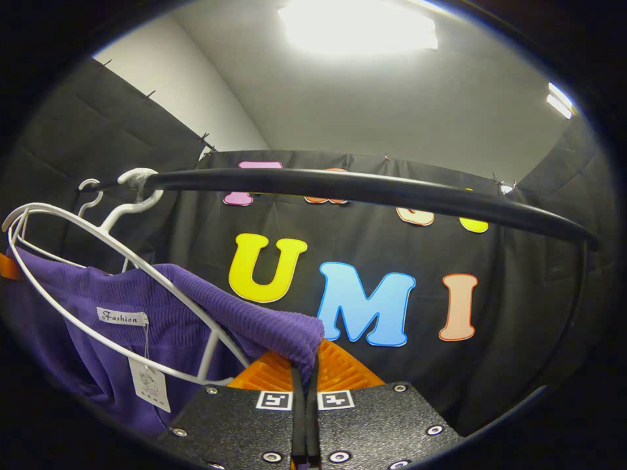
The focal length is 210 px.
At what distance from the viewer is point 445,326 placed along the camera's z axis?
1.911 feet

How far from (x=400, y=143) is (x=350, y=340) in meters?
2.361

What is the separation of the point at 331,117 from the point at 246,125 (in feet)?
3.235

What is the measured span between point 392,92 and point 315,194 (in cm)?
209.1

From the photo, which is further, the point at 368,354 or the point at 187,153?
the point at 187,153

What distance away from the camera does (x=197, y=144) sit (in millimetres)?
1171

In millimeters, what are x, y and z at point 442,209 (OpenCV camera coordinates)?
(77, -18, 107)

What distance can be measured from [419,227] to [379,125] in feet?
5.785

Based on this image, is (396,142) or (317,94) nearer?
(317,94)

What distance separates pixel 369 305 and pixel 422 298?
196 millimetres

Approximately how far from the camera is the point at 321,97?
1.694 meters

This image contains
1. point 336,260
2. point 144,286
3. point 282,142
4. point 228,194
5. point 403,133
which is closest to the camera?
point 144,286

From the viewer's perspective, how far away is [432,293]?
0.642m

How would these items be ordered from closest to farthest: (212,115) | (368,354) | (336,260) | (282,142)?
(368,354)
(336,260)
(212,115)
(282,142)

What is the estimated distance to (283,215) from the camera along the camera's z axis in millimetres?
908

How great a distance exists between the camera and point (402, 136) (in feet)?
6.453

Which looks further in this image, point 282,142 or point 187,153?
point 282,142

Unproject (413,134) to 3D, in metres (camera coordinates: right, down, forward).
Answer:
(1.108, -1.259, 1.867)

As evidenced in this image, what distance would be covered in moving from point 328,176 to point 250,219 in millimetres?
864

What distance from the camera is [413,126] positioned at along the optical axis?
1.759m

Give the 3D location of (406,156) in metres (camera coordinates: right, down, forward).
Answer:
(1.169, -1.109, 2.276)

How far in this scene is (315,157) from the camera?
1060 millimetres

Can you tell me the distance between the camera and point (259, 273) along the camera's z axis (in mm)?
791
